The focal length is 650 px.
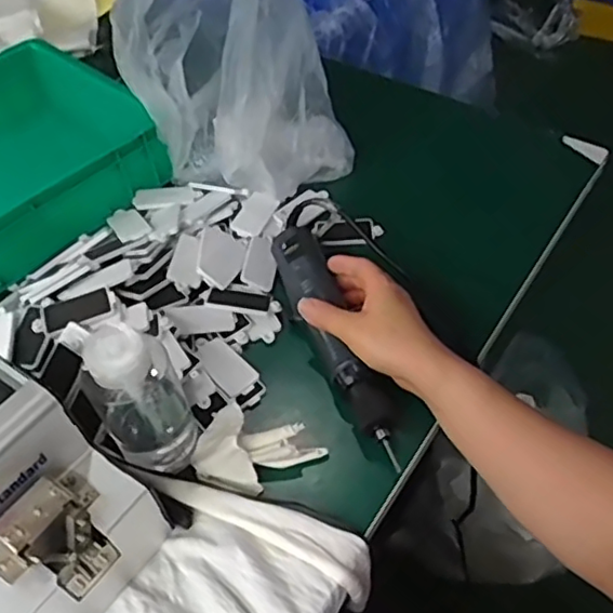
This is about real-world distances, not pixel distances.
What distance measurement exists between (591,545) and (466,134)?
0.552m

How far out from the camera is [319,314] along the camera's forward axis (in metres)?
0.551

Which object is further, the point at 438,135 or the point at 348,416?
the point at 438,135

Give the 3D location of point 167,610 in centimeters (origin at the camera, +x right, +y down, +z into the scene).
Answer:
(-9.7, 21.2, 44.7)

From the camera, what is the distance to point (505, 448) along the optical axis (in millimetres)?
474

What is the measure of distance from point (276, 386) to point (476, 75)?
953mm

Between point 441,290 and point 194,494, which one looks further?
point 441,290

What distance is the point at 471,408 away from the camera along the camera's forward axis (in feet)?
1.595

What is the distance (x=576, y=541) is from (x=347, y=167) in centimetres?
44.7

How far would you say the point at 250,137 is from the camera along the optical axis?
2.180ft

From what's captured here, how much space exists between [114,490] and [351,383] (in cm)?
20.1

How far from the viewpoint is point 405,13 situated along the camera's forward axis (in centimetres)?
104.4

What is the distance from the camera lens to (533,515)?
18.36 inches

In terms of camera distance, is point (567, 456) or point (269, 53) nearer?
point (567, 456)

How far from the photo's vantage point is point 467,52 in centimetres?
124.8

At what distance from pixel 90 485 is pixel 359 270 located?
0.902 ft

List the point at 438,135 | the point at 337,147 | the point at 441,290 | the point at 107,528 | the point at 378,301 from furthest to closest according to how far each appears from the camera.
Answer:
1. the point at 441,290
2. the point at 438,135
3. the point at 337,147
4. the point at 378,301
5. the point at 107,528

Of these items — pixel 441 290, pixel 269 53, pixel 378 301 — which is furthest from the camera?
pixel 441 290

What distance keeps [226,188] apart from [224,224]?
4.4cm

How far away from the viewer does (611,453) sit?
46.6 cm

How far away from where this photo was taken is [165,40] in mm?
675

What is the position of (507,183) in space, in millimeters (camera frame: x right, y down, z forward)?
(261, -159, 843)

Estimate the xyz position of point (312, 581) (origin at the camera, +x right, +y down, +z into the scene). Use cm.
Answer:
(0.5, 19.8, 46.0)
